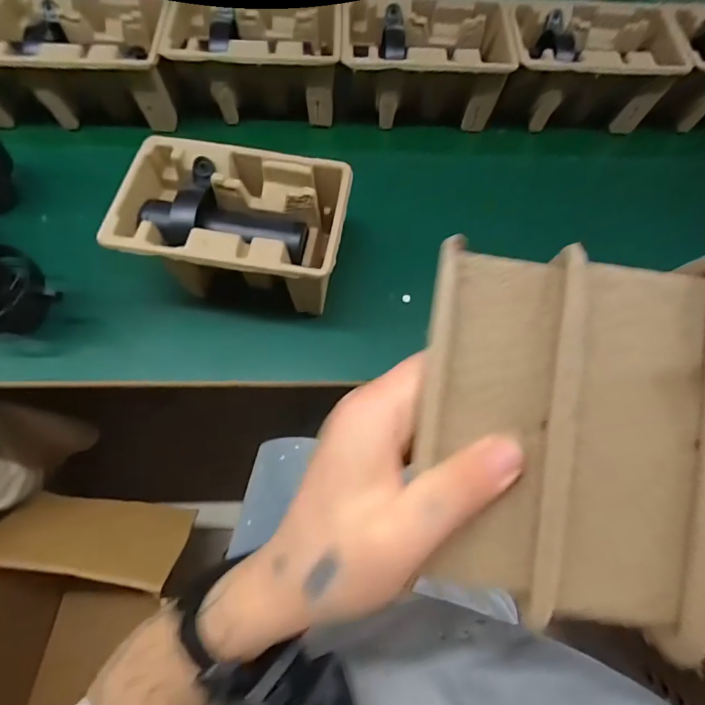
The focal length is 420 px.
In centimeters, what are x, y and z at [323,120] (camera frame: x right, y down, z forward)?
(-4.2, -33.9, 61.4)

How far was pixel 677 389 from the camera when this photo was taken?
5.65 inches

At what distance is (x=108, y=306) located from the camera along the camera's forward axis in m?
0.605

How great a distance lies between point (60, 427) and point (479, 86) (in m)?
0.960

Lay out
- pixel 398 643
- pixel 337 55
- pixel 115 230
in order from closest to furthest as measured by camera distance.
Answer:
1. pixel 398 643
2. pixel 115 230
3. pixel 337 55

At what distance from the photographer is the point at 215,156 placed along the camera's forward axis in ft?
1.469

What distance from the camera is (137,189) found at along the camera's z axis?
0.433 meters

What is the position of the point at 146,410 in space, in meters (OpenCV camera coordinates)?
(-0.426, 0.119, 0.878)

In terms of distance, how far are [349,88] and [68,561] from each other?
2.844 feet

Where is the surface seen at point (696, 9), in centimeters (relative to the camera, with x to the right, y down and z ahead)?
(46.0, -45.9, 55.5)

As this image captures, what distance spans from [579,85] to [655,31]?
13.3 centimetres

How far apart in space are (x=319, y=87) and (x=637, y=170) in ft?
1.616

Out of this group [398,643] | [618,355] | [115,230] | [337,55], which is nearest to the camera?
[618,355]

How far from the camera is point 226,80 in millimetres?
550

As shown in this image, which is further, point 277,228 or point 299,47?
point 299,47

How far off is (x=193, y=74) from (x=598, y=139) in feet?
1.930

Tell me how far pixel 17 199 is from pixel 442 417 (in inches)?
24.74

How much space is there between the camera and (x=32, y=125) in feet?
1.980

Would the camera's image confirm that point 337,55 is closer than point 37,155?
Yes

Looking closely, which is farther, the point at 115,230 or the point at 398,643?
the point at 115,230

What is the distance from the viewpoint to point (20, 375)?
69.8 cm

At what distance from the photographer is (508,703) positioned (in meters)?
0.226

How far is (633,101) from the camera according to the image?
56.9cm
